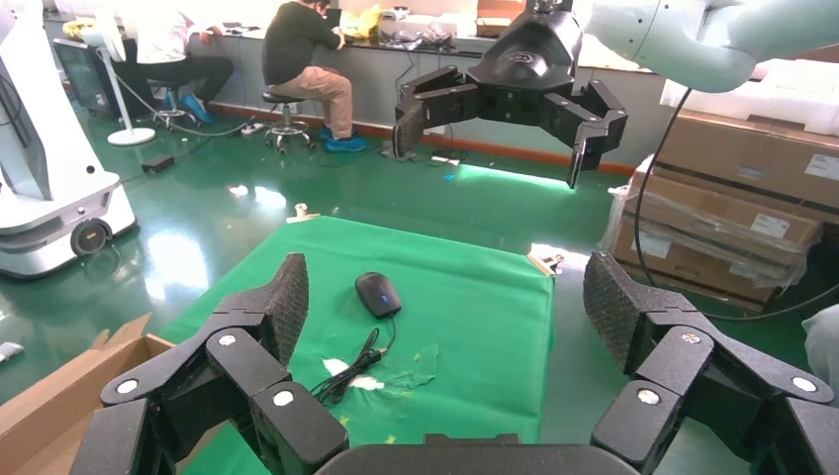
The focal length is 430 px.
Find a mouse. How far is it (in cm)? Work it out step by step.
Pixel: (379, 293)
Edges: (363, 303), (392, 286)
Size in the image = √((392 - 363)² + (303 - 286)²) = 34 px
Actual size ≈ 5.6 cm
Depth = focal length × actual size / size in the image = 430 × 5.6 / 34 = 70.8 cm
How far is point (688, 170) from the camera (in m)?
1.68
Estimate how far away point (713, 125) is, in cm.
157.6
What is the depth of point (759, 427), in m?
0.09
